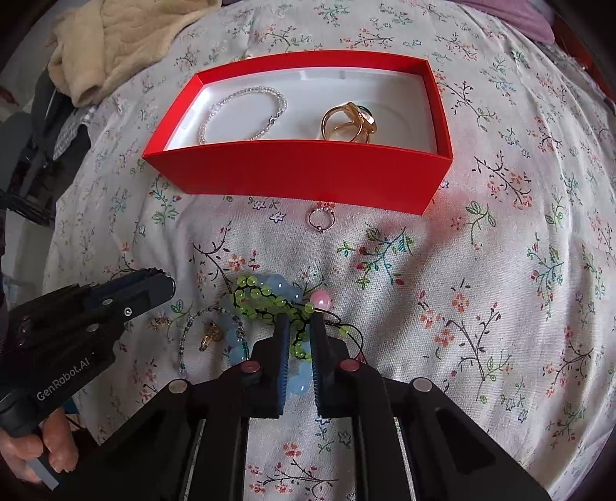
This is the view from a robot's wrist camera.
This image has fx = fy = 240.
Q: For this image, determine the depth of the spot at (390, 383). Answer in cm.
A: around 7.1 centimeters
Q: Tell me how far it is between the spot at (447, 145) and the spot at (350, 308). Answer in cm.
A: around 9.7 centimeters
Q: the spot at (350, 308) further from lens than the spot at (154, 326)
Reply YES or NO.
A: NO
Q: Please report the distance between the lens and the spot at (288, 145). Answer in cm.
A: around 9.9 centimeters
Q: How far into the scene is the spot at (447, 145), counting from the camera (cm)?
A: around 8.0 centimeters
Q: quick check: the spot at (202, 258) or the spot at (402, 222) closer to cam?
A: the spot at (402, 222)
